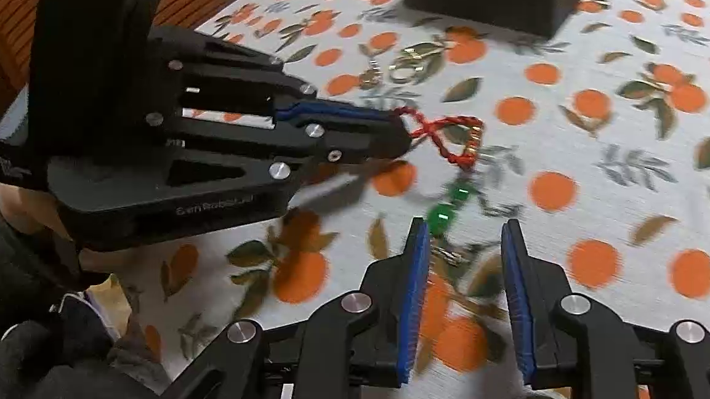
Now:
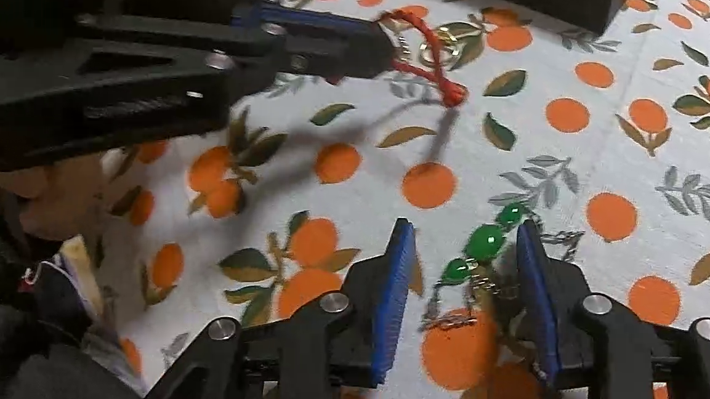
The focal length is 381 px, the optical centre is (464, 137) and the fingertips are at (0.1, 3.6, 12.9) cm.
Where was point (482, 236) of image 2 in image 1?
[436, 214]
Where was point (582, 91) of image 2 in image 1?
[530, 89]
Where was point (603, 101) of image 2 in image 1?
[549, 96]
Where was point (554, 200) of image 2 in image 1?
[500, 181]
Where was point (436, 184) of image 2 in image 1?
[400, 176]
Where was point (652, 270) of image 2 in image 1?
[591, 234]
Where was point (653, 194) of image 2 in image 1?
[593, 170]
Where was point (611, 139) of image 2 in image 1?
[555, 127]
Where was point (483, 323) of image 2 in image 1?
[437, 285]
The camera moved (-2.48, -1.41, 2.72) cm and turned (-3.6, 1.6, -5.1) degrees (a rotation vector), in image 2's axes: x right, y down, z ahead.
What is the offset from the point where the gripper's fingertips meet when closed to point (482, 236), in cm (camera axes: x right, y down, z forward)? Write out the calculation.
In image 1: (436, 214)
Lens distortion: small
Corrected for the turn = (436, 214) rotated by (3.6, -1.6, 5.1) degrees = (420, 186)
Shift in x = 420 - 482 = -62 px
Pixels from centre = 420 - 464 = -44 px
Depth = (focal length * move right - pixels from centre * move ahead) / shift = (381 * (-2.48) - (-44) * 2.72) / (-62) = (-944.88 - (-119.68)) / (-62) = -825.2 / (-62) = 13.3 cm
Right of the camera = (x - centre x) * depth / focal length = (482 - 464) * 13.3 / 381 = 0.6 cm
Down from the camera = (y - centre y) * depth / focal length = (236 - 137) * 13.3 / 381 = 3.5 cm
From the fingertips = (right, down, depth) - fingertips = (0.6, 3.5, 13.3) - (0.1, 3.6, 12.9) = (0.5, -0.1, 0.4) cm
Between the fingers? yes
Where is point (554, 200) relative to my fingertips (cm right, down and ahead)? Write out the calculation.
In image 1: (500, 181)
Lens distortion: small
Corrected for the turn = (500, 181) rotated by (3.6, -1.6, 5.1) degrees = (486, 159)
Shift in x = 486 - 554 = -68 px
Pixels from centre = 486 - 464 = 22 px
Depth = (focal length * move right - pixels from centre * move ahead) / shift = (381 * (-2.48) - 22 * 2.72) / (-68) = (-944.88 - 59.84) / (-68) = -1004.72 / (-68) = 14.8 cm
Right of the camera = (x - centre x) * depth / focal length = (554 - 464) * 14.8 / 381 = 3.5 cm
Down from the camera = (y - centre y) * depth / focal length = (200 - 137) * 14.8 / 381 = 2.4 cm
From the fingertips = (right, down, depth) - fingertips = (3.5, 2.4, 14.8) - (0.1, 3.6, 12.9) = (3.4, -1.2, 1.9) cm
Between the fingers? no
